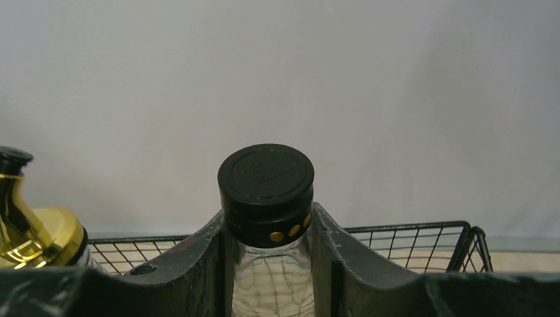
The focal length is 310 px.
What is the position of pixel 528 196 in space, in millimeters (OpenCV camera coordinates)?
(324, 50, 396)

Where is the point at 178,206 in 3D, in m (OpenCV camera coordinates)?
(-0.155, 0.074, 0.474)

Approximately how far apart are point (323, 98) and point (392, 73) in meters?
0.075

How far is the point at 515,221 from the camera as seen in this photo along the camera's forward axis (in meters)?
0.423

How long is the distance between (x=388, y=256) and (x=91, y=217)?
472 millimetres

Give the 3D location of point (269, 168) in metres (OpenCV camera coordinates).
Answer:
(-0.003, 0.003, 0.100)

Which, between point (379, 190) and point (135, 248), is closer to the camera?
point (379, 190)

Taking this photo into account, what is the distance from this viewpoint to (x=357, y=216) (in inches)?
17.68

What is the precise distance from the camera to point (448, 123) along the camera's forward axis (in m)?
0.343

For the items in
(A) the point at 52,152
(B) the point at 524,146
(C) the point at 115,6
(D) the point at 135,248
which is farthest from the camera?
(D) the point at 135,248

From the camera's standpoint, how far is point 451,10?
277 mm

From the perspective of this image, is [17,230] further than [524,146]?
No

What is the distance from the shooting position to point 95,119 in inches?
15.33

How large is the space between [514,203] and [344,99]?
0.279m

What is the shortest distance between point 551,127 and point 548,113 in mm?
21

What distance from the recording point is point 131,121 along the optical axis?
386 millimetres

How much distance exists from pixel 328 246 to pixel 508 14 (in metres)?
0.304

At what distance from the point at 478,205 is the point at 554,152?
4.17 inches

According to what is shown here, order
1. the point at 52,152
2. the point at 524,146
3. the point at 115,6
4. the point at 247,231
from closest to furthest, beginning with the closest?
the point at 247,231
the point at 115,6
the point at 524,146
the point at 52,152

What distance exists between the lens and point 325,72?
1.062ft

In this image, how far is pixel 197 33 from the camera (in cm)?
31.2

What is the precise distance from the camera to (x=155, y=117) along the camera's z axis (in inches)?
14.91

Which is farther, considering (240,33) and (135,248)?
(135,248)
